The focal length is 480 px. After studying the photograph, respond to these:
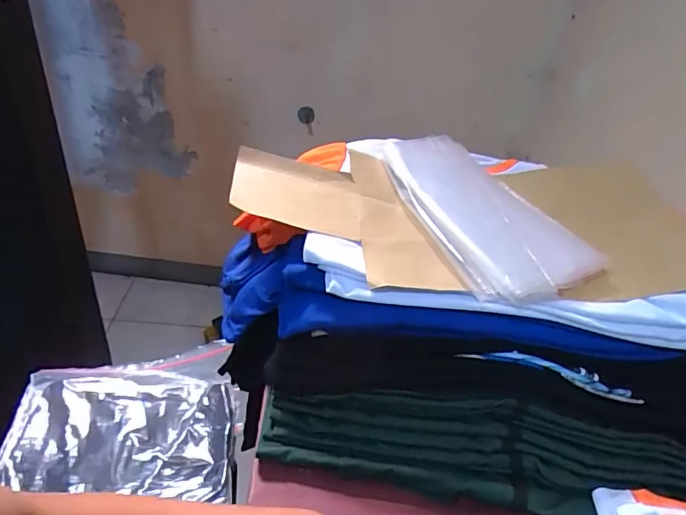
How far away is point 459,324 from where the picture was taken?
522 millimetres

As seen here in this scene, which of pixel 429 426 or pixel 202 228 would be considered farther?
pixel 202 228

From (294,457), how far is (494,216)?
372mm

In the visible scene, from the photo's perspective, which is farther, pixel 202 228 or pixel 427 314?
pixel 202 228

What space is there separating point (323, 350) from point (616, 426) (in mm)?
351

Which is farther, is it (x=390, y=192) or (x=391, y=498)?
(x=390, y=192)

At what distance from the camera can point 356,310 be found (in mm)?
513

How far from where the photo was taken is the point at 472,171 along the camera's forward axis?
684 mm

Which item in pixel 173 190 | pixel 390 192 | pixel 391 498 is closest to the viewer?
pixel 391 498

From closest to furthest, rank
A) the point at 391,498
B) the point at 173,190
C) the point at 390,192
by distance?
1. the point at 391,498
2. the point at 390,192
3. the point at 173,190

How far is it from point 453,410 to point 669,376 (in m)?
0.272

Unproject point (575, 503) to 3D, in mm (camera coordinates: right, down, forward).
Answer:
(251, 266, 521)

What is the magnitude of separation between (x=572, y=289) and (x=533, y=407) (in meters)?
0.140

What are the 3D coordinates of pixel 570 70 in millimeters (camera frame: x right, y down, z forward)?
(673, -552, 1426)

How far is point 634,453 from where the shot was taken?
0.553m

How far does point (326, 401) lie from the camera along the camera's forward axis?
544mm

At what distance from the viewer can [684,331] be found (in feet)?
1.741

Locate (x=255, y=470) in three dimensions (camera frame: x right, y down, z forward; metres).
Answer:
(-0.093, 0.226, 0.511)

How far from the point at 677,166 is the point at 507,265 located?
483mm

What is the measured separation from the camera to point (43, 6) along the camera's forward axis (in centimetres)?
139.4

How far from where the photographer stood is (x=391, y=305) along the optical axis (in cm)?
51.4

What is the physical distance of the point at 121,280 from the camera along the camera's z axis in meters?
1.824

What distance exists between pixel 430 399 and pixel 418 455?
0.062 metres
